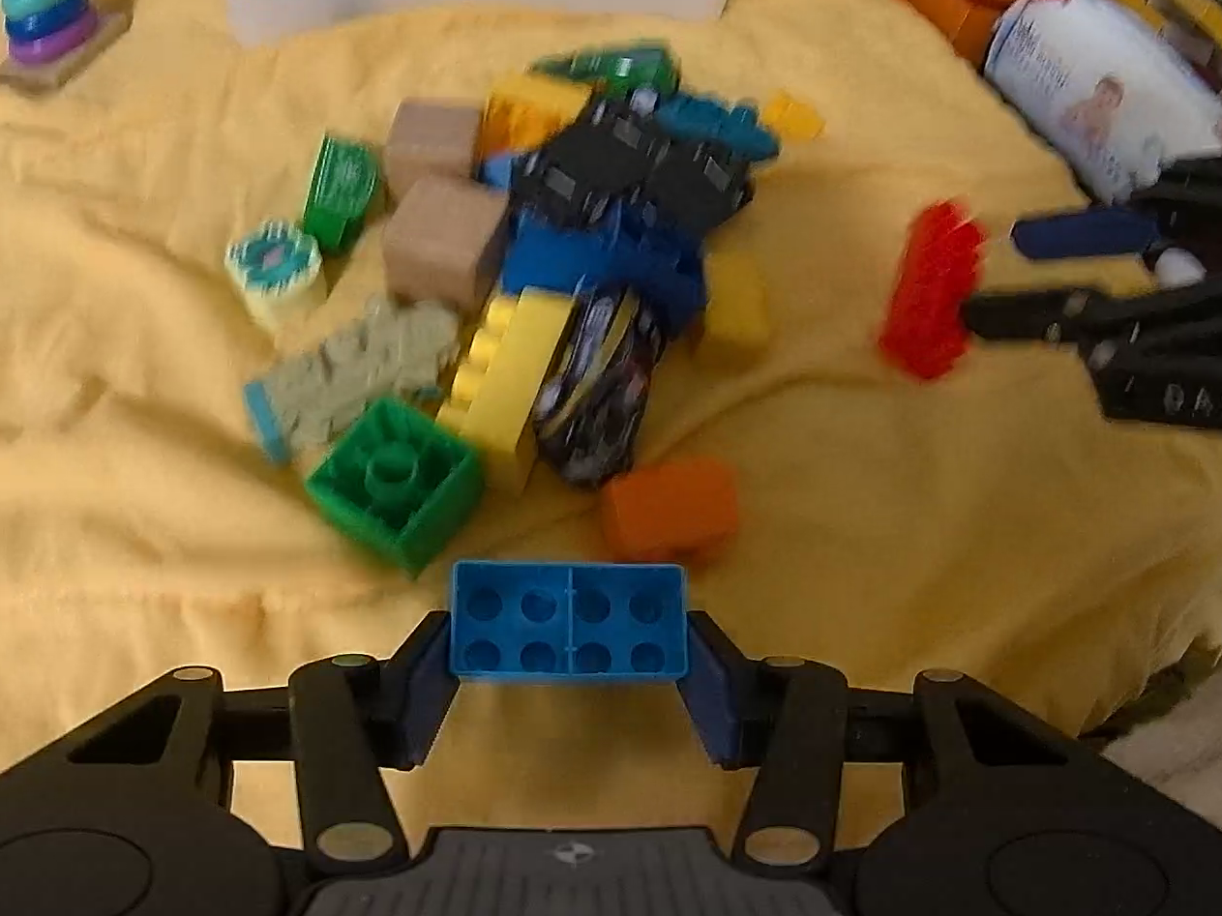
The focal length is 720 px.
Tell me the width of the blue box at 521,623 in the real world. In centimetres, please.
I'd say 2.1 cm.
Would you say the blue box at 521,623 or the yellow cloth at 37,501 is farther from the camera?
The yellow cloth.
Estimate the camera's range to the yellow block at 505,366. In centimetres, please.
Approximately 17.8 cm.
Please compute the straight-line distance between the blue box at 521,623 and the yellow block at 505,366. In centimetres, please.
7.4 cm or so.
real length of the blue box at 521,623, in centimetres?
4.3 cm or so.
